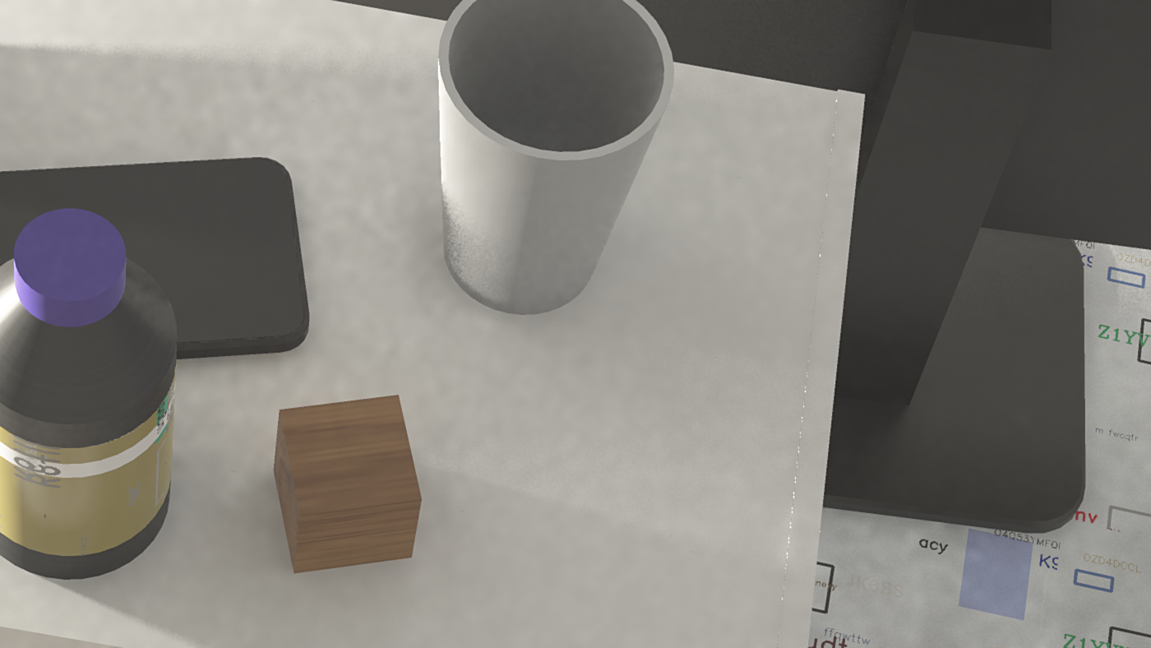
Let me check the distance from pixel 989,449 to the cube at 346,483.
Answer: 59.9 cm.
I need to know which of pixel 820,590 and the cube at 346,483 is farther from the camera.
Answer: Pixel 820,590.
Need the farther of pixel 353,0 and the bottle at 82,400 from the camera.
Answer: Pixel 353,0.
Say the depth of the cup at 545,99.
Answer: 106.4 cm.
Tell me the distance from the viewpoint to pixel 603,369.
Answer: 106.9 cm.
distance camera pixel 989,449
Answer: 153.5 cm.
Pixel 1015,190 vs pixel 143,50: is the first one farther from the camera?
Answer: Yes.
